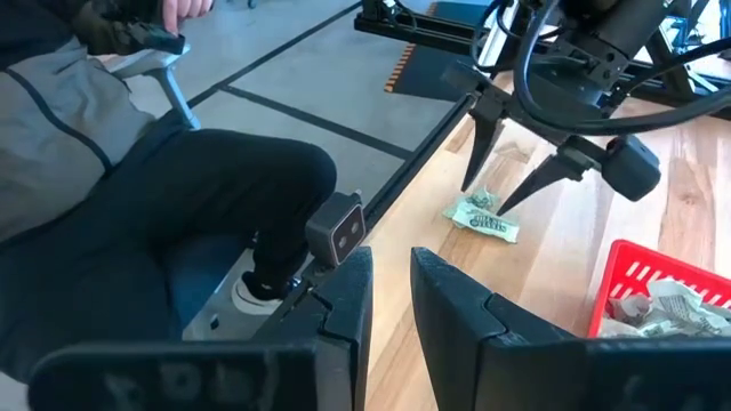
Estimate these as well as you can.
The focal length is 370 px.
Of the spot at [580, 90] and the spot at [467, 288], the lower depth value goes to the spot at [467, 288].
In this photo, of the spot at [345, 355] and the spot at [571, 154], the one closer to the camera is the spot at [345, 355].
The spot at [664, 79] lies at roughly 0.47 m from the camera.
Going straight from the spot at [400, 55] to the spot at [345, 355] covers 2.50 m.
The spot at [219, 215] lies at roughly 0.65 m from the camera.
